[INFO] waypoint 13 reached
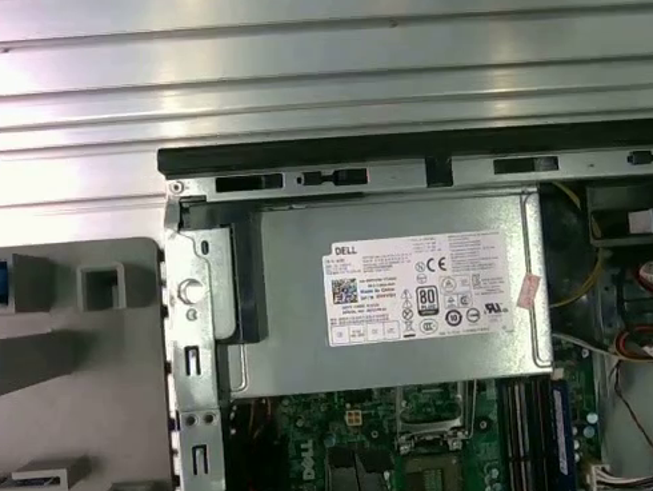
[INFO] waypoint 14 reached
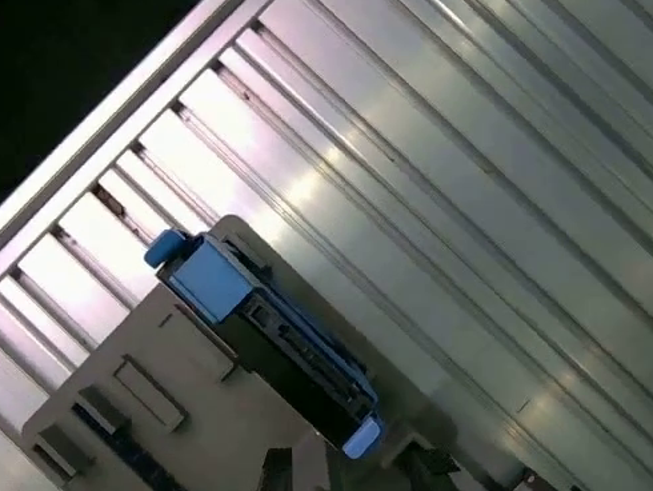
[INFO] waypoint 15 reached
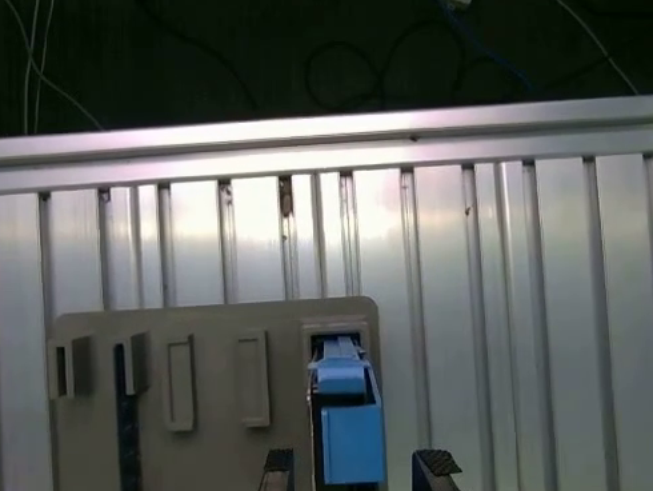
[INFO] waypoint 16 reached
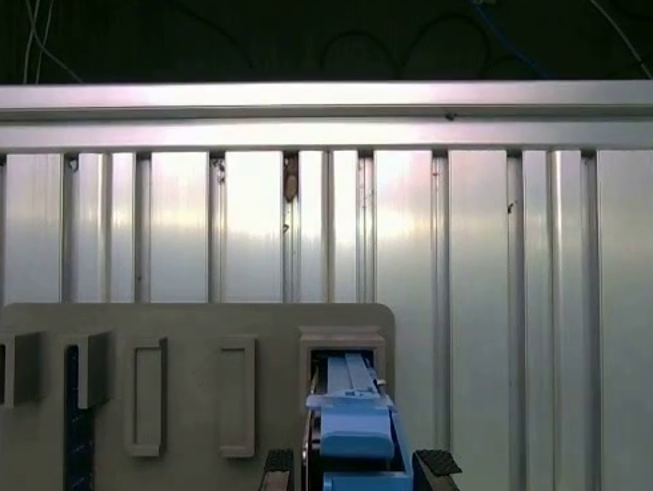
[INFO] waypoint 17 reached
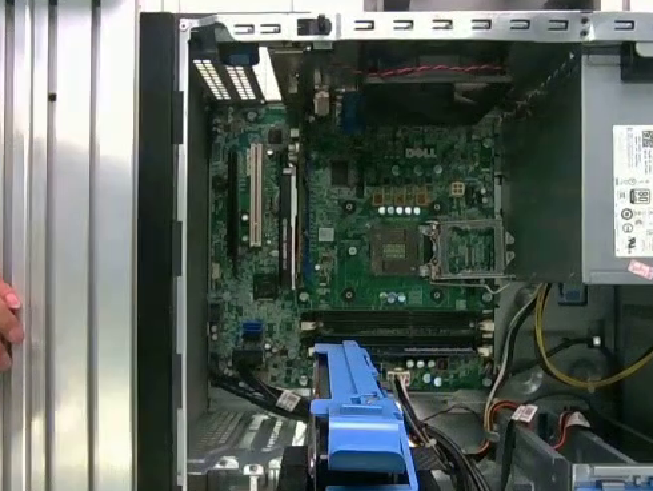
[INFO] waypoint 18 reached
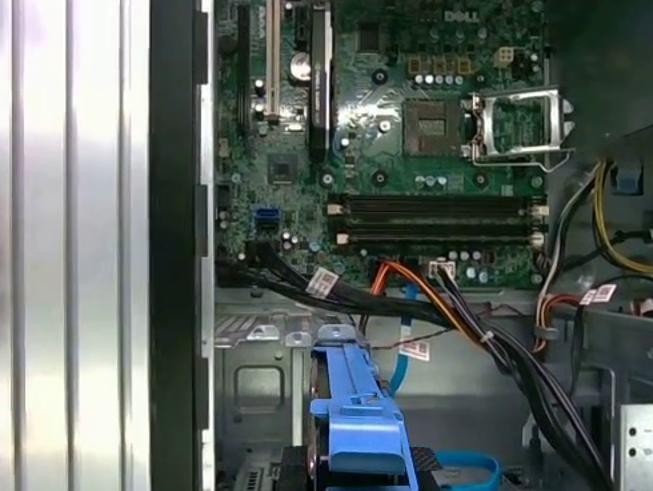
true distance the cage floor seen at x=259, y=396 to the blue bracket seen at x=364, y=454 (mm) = 290
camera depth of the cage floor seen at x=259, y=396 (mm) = 394
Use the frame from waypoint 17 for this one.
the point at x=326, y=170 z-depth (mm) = 459
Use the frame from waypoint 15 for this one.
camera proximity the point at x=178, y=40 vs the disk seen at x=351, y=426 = disk seen at x=351, y=426
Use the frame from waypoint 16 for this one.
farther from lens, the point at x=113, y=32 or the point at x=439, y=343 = point at x=113, y=32
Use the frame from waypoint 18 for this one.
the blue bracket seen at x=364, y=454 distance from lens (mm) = 119
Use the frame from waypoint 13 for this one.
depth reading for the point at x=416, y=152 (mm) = 214
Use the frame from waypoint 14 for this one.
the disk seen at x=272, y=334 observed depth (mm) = 208
